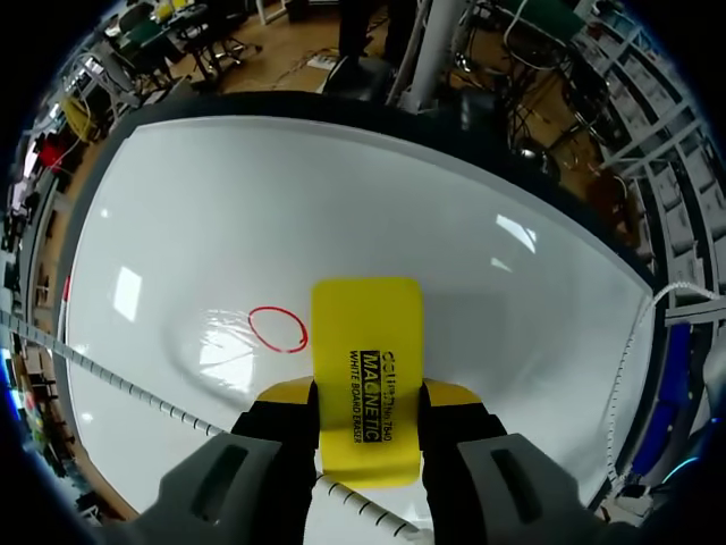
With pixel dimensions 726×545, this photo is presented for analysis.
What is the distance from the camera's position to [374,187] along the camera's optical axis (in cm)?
16.0

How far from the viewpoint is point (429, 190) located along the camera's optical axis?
0.162 m

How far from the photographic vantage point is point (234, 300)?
0.471 feet

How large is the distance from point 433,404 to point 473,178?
0.164m

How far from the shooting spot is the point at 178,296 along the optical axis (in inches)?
5.54

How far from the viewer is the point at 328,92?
0.689m

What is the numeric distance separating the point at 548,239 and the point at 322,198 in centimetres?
18.8

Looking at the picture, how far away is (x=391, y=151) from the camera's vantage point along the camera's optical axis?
0.166 metres

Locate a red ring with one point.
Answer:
(278, 328)

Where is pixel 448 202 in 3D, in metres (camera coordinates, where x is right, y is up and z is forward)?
(0.058, 0.054, 0.161)

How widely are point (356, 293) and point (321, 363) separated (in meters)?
0.032

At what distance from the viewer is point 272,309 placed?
0.473 ft

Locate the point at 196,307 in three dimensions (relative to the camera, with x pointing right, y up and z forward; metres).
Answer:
(-0.125, -0.021, 0.141)

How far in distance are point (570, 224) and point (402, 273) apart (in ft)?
0.593

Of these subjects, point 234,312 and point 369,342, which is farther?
point 234,312

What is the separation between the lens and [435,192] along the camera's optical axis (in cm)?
16.2

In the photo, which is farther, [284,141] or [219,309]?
[284,141]

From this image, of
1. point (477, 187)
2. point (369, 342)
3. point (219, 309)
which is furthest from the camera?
point (477, 187)

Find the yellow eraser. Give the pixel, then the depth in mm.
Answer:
(365, 353), 92 mm
